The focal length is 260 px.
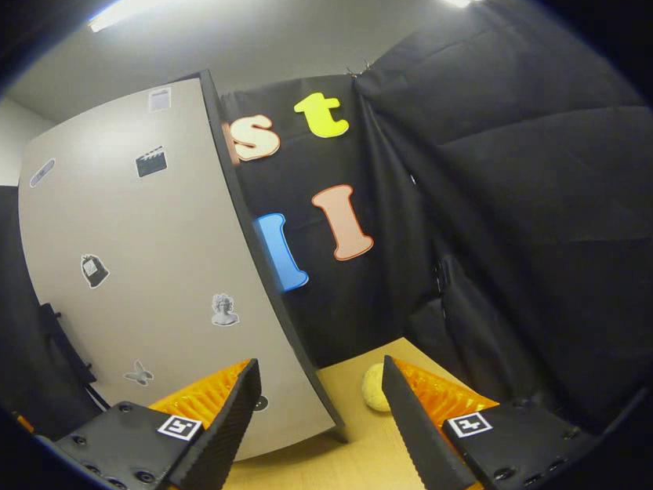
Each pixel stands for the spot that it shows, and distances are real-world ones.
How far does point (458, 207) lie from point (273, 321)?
29.05 inches

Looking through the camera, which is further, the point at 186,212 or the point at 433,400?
the point at 186,212

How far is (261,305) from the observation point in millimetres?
297

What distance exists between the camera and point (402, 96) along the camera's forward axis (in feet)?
2.60

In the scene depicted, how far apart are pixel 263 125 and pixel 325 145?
0.28 metres

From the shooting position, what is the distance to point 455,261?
0.87 meters

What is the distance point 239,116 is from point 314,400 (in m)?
1.09

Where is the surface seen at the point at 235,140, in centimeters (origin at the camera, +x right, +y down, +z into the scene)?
(-34.4, -45.9, 84.3)

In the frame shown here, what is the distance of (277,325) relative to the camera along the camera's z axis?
0.30 m

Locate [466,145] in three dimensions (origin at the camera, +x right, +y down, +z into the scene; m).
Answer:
(0.436, -0.358, 0.641)

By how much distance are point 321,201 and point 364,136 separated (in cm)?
41.6

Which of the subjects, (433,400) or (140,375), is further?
(140,375)

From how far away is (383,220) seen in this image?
3.280 feet

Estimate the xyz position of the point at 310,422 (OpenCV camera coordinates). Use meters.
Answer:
(-0.023, 0.322, 0.306)

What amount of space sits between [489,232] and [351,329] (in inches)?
26.28

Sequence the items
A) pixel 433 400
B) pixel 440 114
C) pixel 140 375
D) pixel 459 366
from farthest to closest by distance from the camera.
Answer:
pixel 459 366 > pixel 440 114 > pixel 140 375 > pixel 433 400

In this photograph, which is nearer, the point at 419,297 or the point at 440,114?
the point at 440,114

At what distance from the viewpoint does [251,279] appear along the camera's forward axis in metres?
0.30

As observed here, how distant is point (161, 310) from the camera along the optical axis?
0.799 ft

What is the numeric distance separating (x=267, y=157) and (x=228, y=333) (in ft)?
2.64

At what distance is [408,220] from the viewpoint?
3.134 ft

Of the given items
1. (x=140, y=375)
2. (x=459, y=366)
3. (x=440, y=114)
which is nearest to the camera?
(x=140, y=375)

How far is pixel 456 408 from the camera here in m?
0.08
